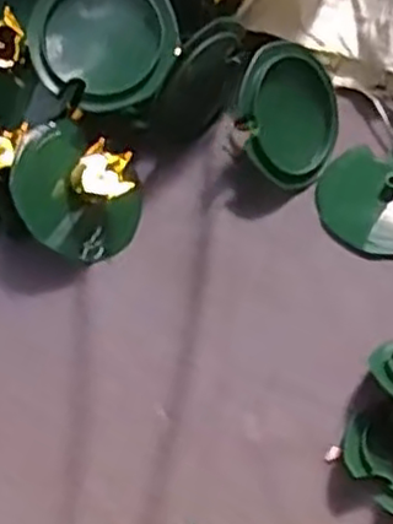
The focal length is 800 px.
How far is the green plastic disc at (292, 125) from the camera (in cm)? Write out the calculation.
Edges: (285, 41), (285, 189)
Real span ≈ 8.1 cm
Apparent span = 189 − 41 = 148 px
Distance = focal length × real span ÷ apparent span = 800 × 8.1 ÷ 148 = 43.8 cm
